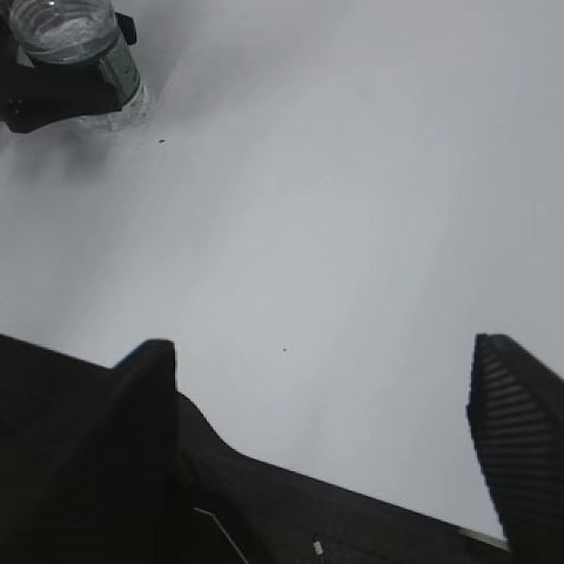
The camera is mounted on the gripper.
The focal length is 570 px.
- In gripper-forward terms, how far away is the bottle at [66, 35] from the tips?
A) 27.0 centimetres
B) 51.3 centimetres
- A
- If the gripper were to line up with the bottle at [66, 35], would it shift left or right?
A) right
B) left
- B
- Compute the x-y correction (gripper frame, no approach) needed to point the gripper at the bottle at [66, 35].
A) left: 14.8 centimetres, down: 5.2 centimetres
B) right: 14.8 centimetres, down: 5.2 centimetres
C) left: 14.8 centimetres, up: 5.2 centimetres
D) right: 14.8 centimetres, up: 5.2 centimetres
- C
